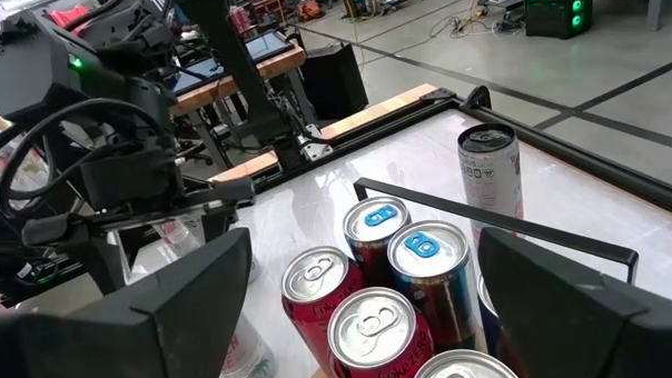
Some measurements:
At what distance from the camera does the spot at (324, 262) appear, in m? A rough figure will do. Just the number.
0.27
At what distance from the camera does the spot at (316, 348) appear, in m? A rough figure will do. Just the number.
0.26
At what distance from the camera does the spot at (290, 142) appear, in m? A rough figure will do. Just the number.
0.73
